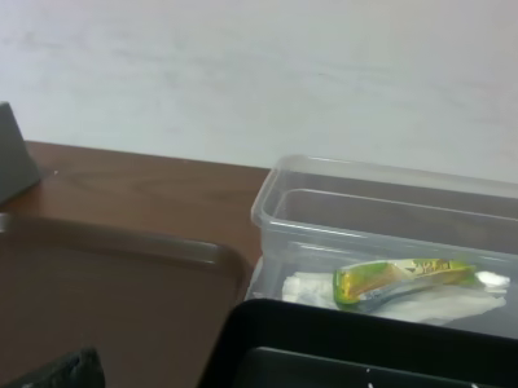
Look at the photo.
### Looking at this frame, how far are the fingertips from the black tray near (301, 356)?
228 mm.

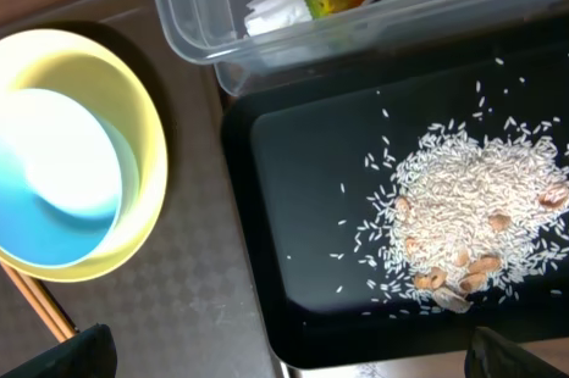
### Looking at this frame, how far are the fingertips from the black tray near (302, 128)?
209 mm.

